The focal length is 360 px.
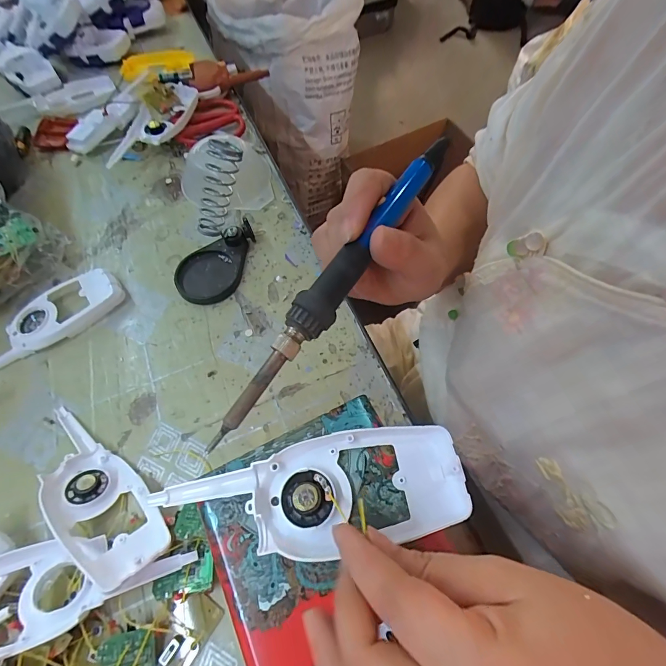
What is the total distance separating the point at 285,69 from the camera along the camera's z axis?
765 mm

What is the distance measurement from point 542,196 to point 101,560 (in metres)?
0.38

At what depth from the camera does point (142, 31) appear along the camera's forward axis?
0.64 metres

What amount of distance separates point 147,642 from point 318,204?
977mm

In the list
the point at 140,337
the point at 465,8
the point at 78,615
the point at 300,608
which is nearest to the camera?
the point at 300,608

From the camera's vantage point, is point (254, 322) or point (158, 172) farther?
point (158, 172)

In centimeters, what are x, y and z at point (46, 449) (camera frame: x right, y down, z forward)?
(-24.7, 10.1, 31.2)

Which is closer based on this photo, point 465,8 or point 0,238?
point 0,238

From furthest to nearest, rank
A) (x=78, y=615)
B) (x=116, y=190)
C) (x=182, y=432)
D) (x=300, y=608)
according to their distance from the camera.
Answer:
(x=116, y=190) → (x=182, y=432) → (x=78, y=615) → (x=300, y=608)

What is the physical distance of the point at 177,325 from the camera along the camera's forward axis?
1.197 ft

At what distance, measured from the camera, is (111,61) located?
60.8 cm

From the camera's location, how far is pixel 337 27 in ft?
2.41

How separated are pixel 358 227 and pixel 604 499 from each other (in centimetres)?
19.3

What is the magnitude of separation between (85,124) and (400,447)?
584 mm

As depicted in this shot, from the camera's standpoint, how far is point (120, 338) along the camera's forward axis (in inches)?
14.13

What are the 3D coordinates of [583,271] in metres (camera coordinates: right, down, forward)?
(0.136, -0.033, 0.196)

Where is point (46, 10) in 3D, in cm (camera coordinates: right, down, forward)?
(-46.4, -52.3, 58.5)

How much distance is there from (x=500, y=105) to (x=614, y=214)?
16.6 cm

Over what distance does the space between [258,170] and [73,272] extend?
9.59 inches

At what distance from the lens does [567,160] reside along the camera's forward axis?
20.9 centimetres

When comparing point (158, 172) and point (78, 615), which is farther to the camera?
point (158, 172)

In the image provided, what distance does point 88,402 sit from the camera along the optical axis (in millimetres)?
329

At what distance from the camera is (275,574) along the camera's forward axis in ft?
0.62
